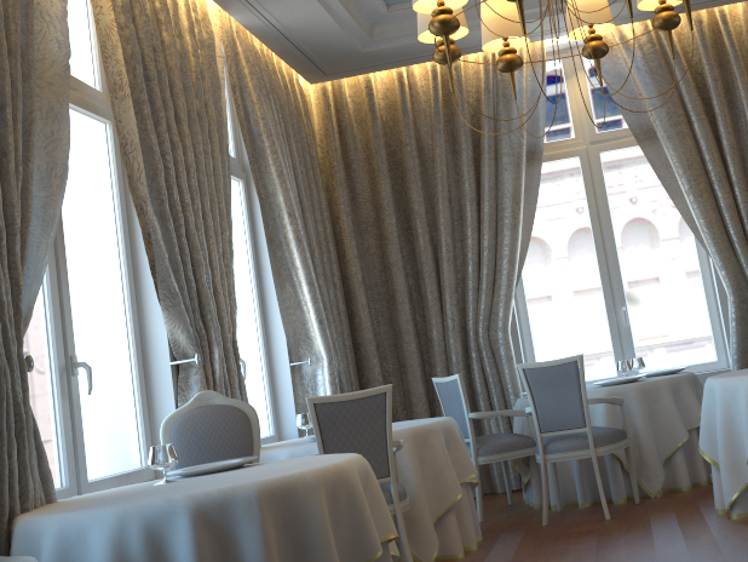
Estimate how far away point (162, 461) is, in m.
4.657
